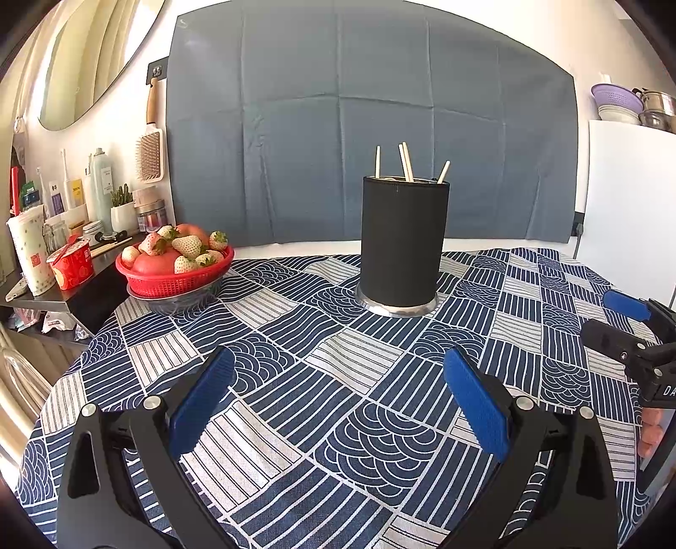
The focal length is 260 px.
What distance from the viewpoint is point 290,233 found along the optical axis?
548mm

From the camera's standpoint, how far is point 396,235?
28.0 centimetres

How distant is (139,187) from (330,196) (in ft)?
1.458

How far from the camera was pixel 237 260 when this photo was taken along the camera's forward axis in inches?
18.37

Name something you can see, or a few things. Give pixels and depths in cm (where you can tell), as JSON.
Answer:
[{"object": "white cabinet", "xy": [629, 190]}, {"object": "black cylindrical utensil holder", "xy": [402, 240], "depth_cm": 28.0}, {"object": "side shelf", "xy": [77, 298]}]

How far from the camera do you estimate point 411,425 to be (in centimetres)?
17.2

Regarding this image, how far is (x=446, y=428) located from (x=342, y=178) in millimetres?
473

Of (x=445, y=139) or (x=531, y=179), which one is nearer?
(x=445, y=139)

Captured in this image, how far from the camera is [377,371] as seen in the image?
0.229m

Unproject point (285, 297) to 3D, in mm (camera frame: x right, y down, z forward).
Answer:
(-72, 31, 356)

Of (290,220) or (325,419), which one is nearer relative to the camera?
(325,419)

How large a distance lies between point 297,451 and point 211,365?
115 millimetres

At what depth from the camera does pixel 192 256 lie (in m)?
0.301

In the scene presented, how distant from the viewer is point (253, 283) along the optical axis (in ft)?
1.288

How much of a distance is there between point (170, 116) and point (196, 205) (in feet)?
0.734

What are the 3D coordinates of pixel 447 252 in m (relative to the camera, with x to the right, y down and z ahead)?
(0.235, -0.048, 0.520)

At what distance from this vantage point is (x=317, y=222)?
0.544 meters

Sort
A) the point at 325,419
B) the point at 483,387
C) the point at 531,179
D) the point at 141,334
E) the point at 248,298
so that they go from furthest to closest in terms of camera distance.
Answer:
the point at 531,179 → the point at 248,298 → the point at 141,334 → the point at 325,419 → the point at 483,387
